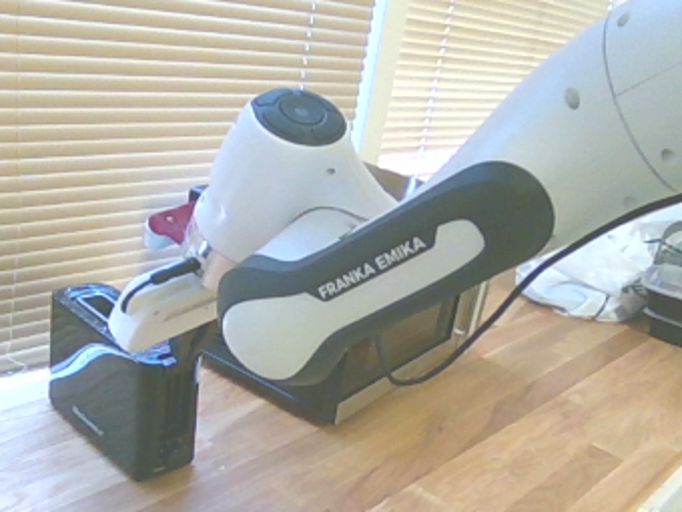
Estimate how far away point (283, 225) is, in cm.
61.0
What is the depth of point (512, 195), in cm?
41.8
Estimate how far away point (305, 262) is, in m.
0.51
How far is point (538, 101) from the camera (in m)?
0.42
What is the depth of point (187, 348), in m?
0.80
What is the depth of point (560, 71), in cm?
41.8
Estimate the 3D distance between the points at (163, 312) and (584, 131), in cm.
37.9
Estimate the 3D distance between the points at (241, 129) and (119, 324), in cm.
21.2
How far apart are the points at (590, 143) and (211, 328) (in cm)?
46.2
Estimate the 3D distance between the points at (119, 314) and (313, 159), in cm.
23.0
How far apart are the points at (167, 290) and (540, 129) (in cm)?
34.9
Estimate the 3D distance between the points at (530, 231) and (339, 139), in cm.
19.1
